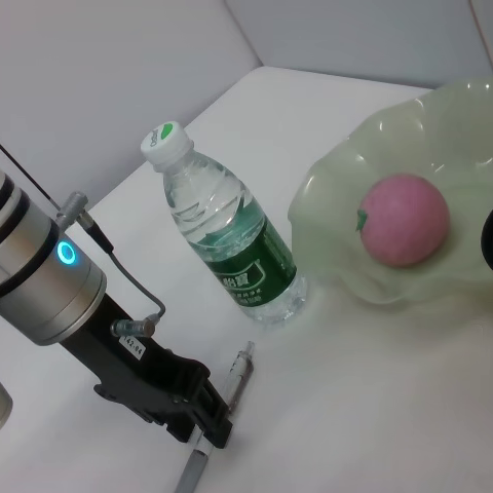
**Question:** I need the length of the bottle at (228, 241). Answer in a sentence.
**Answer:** It's about 7.0 in long.

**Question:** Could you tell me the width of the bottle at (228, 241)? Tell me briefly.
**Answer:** 2.3 in or so.

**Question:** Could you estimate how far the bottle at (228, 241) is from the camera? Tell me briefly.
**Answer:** 17.4 in.

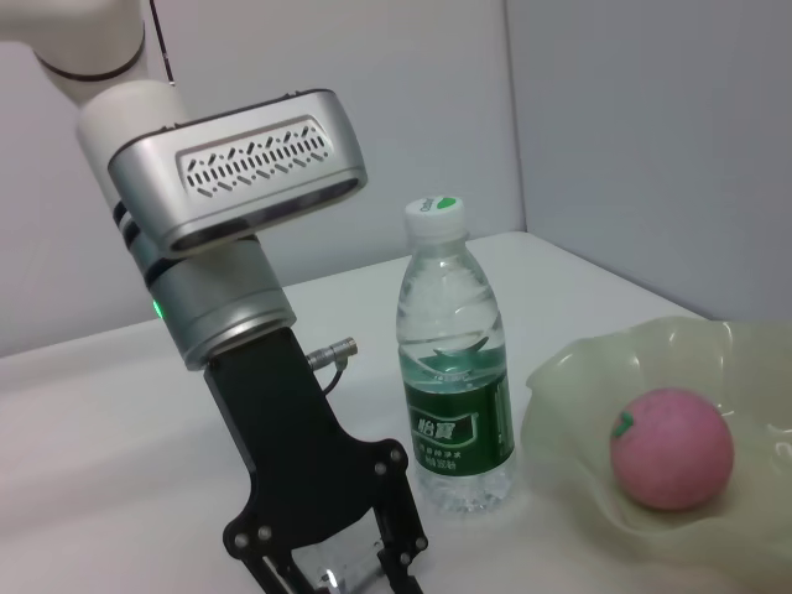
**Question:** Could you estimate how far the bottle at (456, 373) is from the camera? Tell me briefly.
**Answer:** 15.5 in.

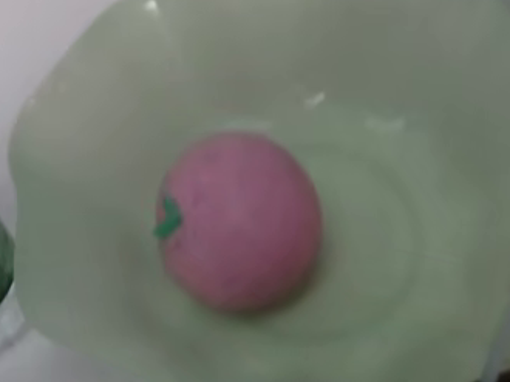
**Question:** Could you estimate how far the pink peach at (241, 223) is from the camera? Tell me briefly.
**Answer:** 13.2 in.

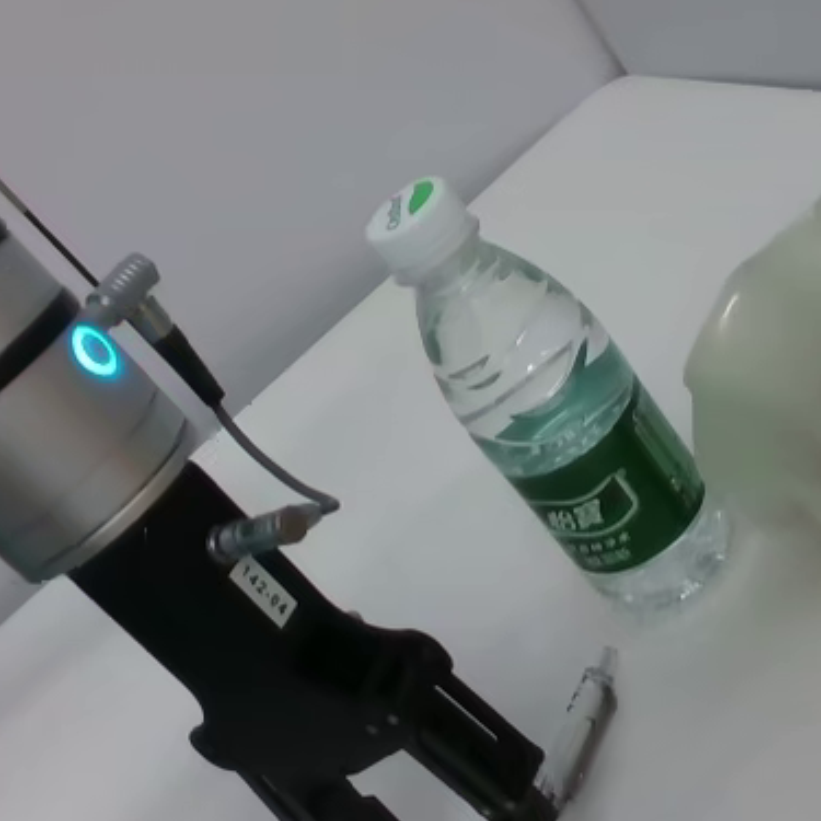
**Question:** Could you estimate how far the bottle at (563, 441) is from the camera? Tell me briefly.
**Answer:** 17.4 in.

